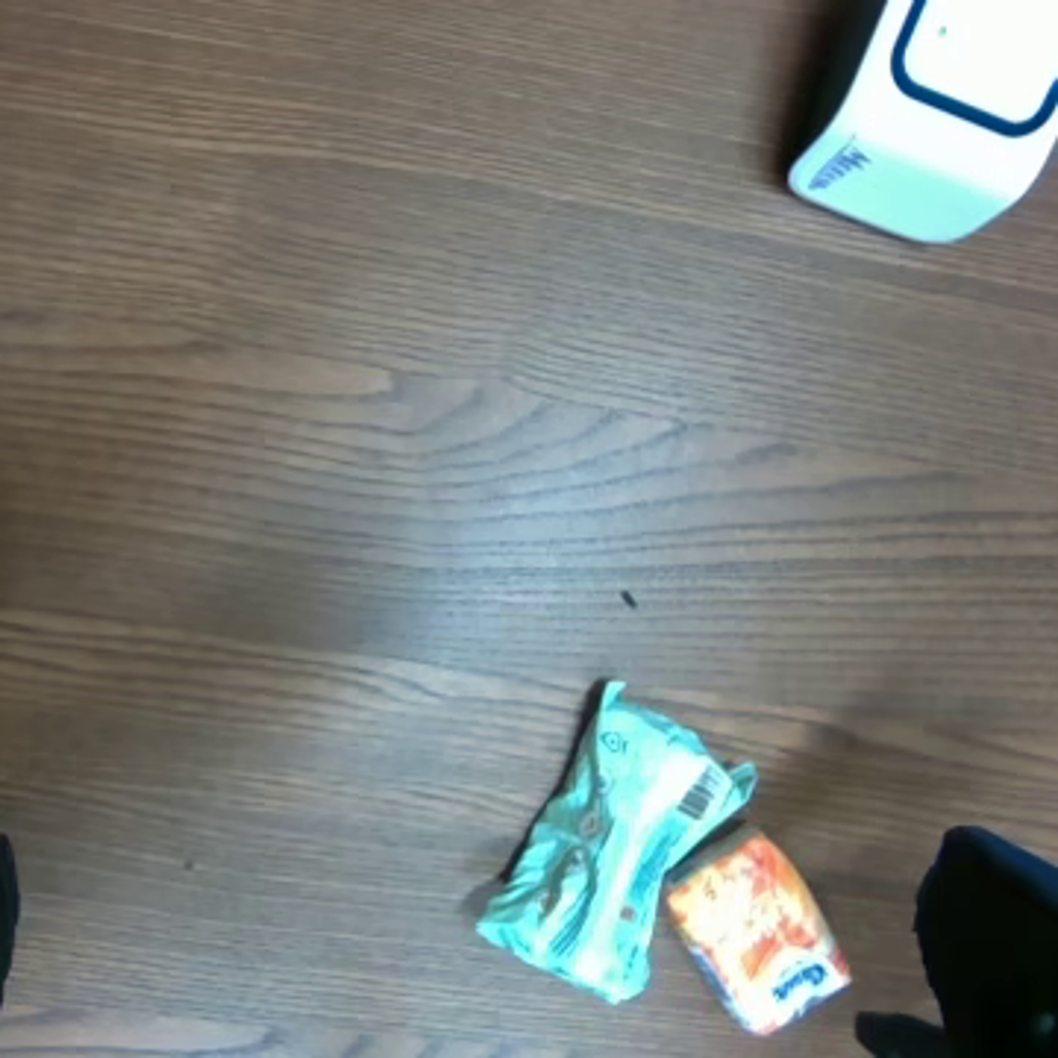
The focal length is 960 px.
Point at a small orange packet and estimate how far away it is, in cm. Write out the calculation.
Position in the image: (742, 909)
Opposite edges: (699, 965), (812, 897)
Apparent size = sqrt((812 - 699)^2 + (965 - 897)^2) = 132 px
Real size: about 5.6 cm
Depth = focal length * real size / apparent size = 960 * 5.6 / 132 = 40.7 cm
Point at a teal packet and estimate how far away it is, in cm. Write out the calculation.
Position in the image: (645, 797)
Opposite edges: (550, 971), (684, 730)
Apparent size = sqrt((684 - 550)^2 + (971 - 730)^2) = 276 px
Real size: about 11.1 cm
Depth = focal length * real size / apparent size = 960 * 11.1 / 276 = 38.6 cm
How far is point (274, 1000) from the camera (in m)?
0.40
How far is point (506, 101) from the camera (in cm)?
42.0
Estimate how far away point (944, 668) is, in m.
0.44
